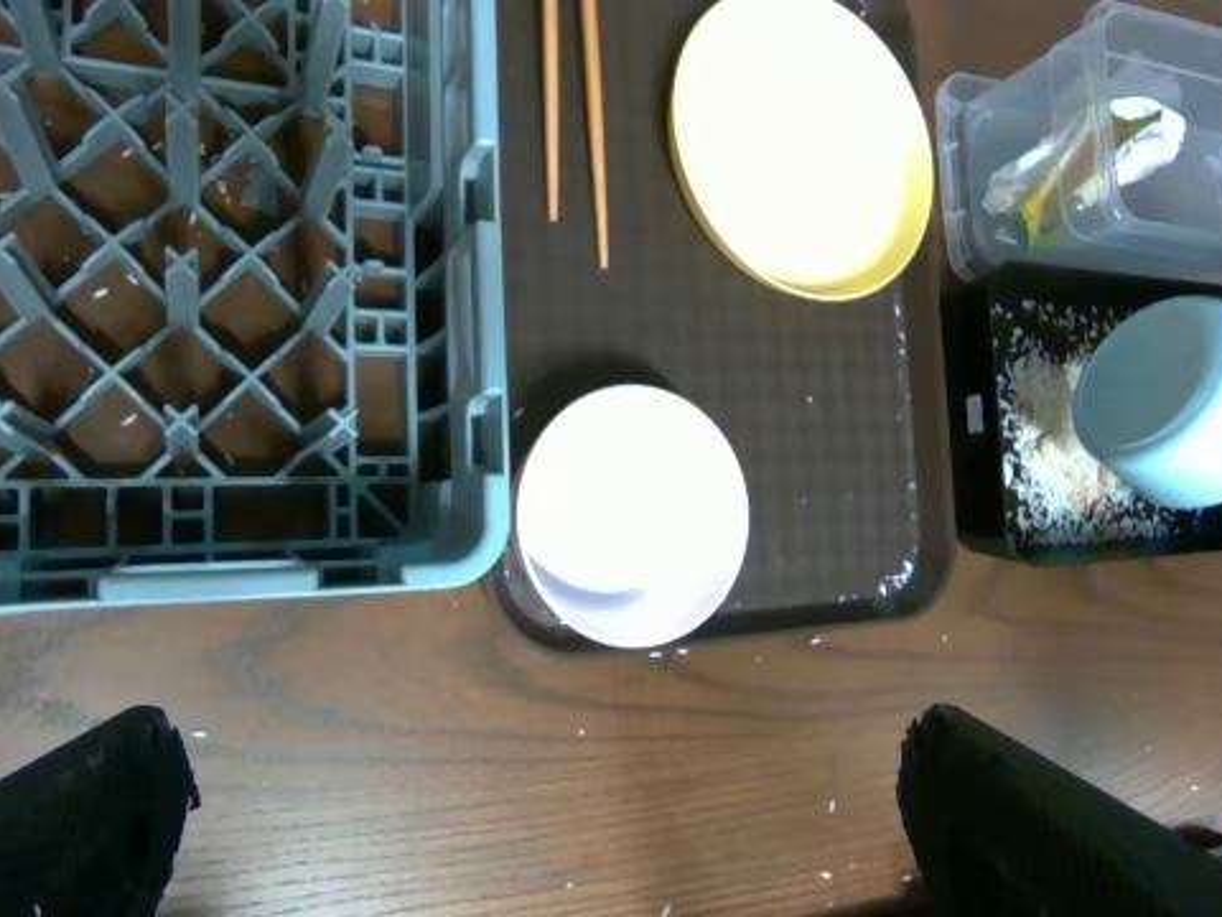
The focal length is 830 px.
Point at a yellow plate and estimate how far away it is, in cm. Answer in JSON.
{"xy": [795, 115], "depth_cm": 48.6}
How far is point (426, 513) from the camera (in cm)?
36.5
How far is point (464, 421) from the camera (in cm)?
32.2
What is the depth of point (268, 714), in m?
0.36
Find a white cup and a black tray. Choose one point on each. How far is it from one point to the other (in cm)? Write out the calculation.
White cup: at (1185, 424), depth ≈ 40.4 cm
Black tray: at (813, 373), depth ≈ 48.1 cm
Offset in the image plane ≈ 16.2 cm
Depth offset = 48.1 − 40.4 = 7.7 cm
Total distance = √(offset in the image plane² + depth offset²) = √(16.2² + 7.7²) = 17.9 cm
